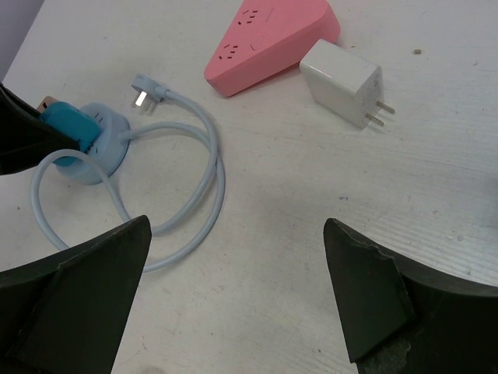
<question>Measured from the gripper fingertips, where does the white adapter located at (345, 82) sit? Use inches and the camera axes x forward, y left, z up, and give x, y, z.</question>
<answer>2.6, -2.9, 3.7</answer>
